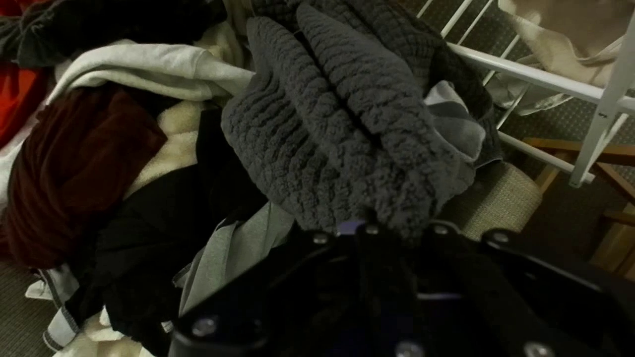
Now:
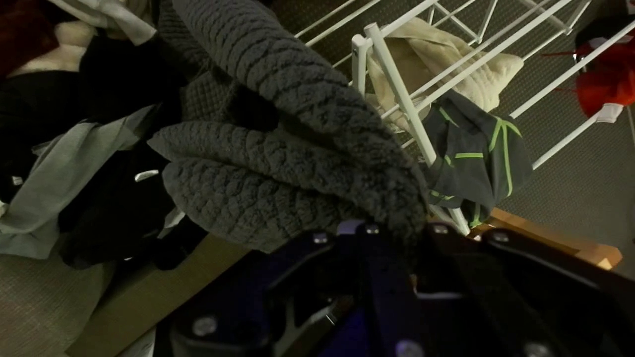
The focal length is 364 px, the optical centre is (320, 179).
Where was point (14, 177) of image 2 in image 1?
[163, 324]
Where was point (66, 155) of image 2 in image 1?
[213, 277]
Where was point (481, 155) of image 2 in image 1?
out of view
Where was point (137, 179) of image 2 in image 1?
hidden
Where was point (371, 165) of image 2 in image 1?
moved
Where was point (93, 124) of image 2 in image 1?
[233, 225]
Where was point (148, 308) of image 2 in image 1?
out of view
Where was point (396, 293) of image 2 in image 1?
on the gripper
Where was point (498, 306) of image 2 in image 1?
on the gripper
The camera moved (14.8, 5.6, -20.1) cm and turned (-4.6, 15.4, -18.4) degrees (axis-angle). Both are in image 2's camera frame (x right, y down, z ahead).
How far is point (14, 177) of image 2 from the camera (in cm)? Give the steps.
Match in image 1: (163, 324)
Lens distortion: small
With the camera's turn undone = (163, 324) rotated by (4.6, -15.4, 18.4) degrees = (-7, 233)
Disparity in y = 233 − 177 = 56 px
Pixels from centre = 233 − 179 = 54 px
Depth = (focal length × move down − pixels from centre × move ahead) / disparity = (364 × 5.6 − 54 × (-20.1)) / 56 = (2038.4 − (-1085.4)) / 56 = 3123.8 / 56 = 55.8 cm
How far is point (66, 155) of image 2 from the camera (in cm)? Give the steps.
Match in image 1: (213, 277)
Lens distortion: small
With the camera's turn undone = (213, 277) rotated by (4.6, -15.4, 18.4) degrees = (73, 198)
Disparity in y = 198 − 155 = 43 px
Pixels from centre = 198 − 179 = 19 px
Depth = (focal length × move down − pixels from centre × move ahead) / disparity = (364 × 5.6 − 19 × (-20.1)) / 43 = (2038.4 − (-381.9)) / 43 = 2420.3 / 43 = 56.3 cm
